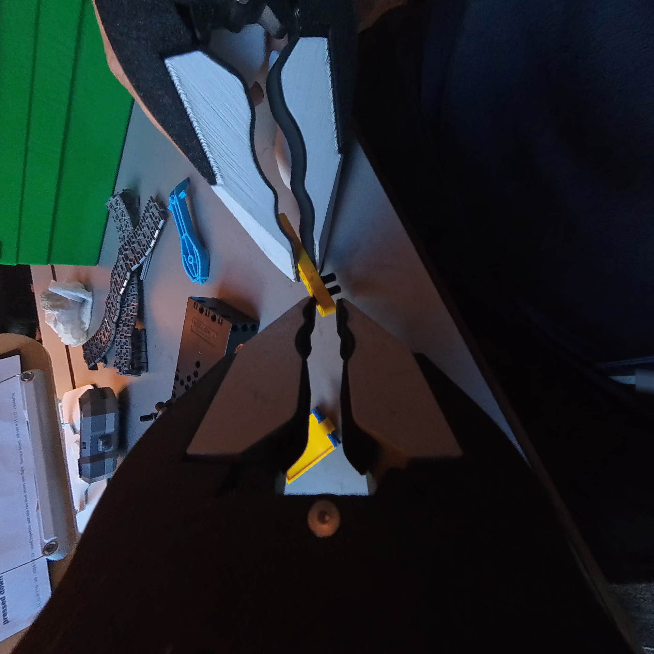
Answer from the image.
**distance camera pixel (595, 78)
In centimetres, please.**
8.2 centimetres.

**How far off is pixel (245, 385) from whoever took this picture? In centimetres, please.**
Depth: 8.2 centimetres.

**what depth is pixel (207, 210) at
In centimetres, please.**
Close to 23.3 centimetres.

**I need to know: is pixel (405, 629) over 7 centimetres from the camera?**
no

